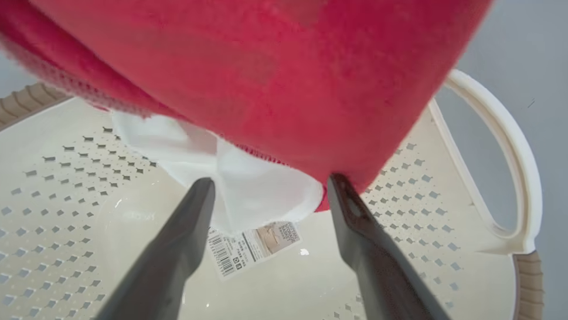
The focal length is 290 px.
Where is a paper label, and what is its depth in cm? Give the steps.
Position in the image: (251, 248)
Endpoints: (214, 256), (294, 225)
Size in the image = √((294 - 214)² + (256 - 225)²) = 86 px
Physical size ≈ 7.0 cm
Depth = focal length · physical size / size in the image = 290 · 7.0 / 86 = 23.6 cm
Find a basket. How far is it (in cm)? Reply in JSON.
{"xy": [23, 210], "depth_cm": 16.1}
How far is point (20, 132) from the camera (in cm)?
13.2
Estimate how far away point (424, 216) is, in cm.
18.5
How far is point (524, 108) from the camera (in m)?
0.308
